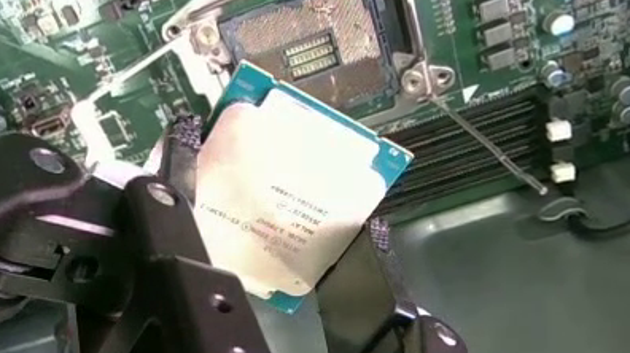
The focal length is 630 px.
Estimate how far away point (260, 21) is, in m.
0.24
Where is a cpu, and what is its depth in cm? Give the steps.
Location: (296, 202)
Edge pixels: (200, 148), (353, 235)
Size in the image = sqrt((353 - 200)^2 + (235 - 148)^2) = 176 px
Physical size: about 4.3 cm
Depth = focal length * physical size / size in the image = 630 * 4.3 / 176 = 15.4 cm
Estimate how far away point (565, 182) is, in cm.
27.1
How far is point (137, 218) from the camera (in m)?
0.10
